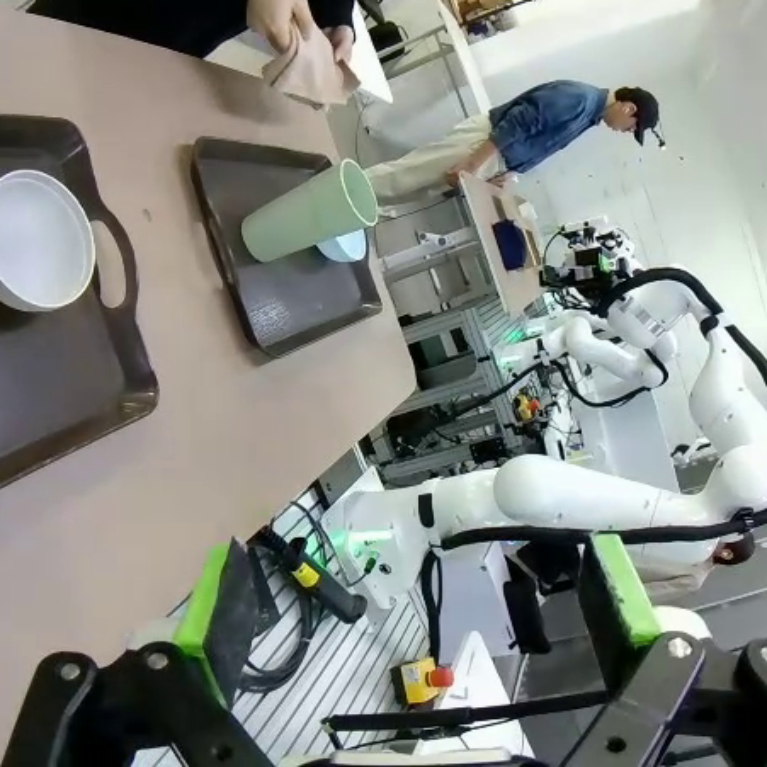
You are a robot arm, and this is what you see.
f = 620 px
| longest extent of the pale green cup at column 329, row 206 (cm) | 17 |
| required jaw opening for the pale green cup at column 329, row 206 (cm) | 7 |
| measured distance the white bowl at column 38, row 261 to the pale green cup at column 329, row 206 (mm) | 352 |
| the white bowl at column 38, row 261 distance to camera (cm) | 41 |
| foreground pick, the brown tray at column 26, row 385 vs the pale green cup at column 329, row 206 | brown tray |
